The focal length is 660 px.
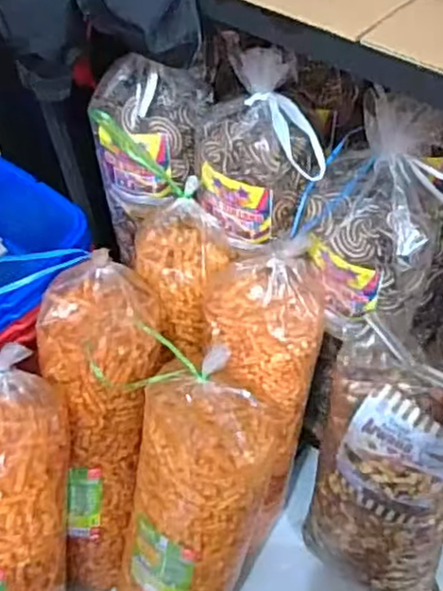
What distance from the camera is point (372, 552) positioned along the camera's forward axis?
0.863m

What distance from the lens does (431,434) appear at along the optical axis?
2.268 ft

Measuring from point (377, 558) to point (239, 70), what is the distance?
63.0cm

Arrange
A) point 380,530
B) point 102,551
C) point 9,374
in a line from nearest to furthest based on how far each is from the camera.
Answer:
point 9,374
point 380,530
point 102,551

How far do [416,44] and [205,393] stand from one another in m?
0.405

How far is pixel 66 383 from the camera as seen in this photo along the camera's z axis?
78.6 centimetres

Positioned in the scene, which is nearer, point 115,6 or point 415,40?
point 415,40

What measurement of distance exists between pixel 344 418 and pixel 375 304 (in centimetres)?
13.3

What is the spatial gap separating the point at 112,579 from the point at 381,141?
0.704 m

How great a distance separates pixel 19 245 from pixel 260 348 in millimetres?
739

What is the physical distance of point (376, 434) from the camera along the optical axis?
72.6 cm

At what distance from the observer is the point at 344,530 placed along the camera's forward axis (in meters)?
0.871

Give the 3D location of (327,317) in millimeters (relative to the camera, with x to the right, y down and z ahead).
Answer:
(130, 26, 812)

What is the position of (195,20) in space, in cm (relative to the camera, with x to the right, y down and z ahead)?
(-2.4, -25.0, 59.0)

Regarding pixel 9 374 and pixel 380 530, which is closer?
pixel 9 374

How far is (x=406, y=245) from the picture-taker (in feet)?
2.330

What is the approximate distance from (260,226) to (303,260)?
86mm

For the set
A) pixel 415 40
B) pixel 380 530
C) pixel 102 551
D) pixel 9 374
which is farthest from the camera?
pixel 102 551

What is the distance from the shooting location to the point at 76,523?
0.876 meters

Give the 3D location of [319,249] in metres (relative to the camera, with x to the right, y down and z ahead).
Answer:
(0.111, -0.052, 0.741)

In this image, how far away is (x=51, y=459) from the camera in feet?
2.438

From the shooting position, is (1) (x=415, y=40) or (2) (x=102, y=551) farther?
(2) (x=102, y=551)

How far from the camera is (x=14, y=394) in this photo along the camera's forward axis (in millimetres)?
730
